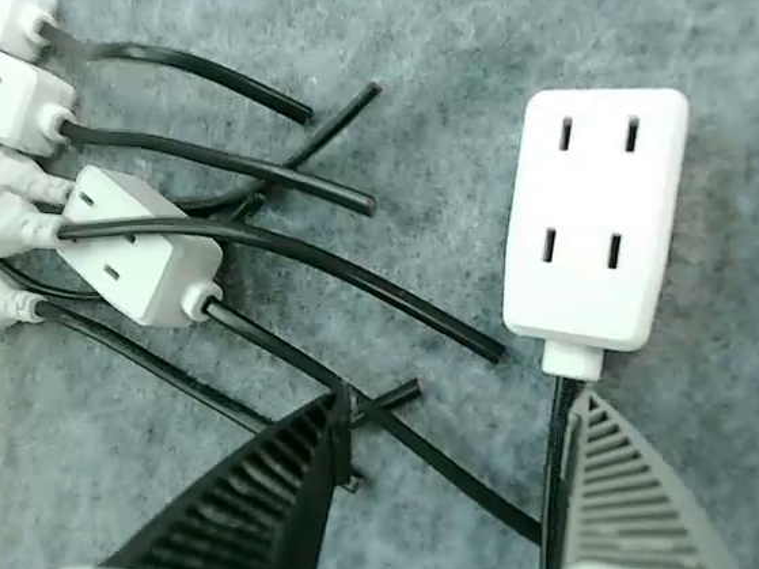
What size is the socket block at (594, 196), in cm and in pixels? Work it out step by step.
Real span ≈ 5.7 cm
Edge pixels: (569, 378), (610, 89)
Span in pixels = √((610 - 569)² + (378 - 89)²) = 292 px
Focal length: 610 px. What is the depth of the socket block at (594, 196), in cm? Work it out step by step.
Depth = focal length × real span / span in pixels = 610 × 5.7 / 292 = 11.9 cm
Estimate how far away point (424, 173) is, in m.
0.155
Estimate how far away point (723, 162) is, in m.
0.124
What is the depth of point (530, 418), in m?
0.139
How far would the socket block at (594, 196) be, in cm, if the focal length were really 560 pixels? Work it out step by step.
Depth = focal length × real span / span in pixels = 560 × 5.7 / 292 = 10.9 cm
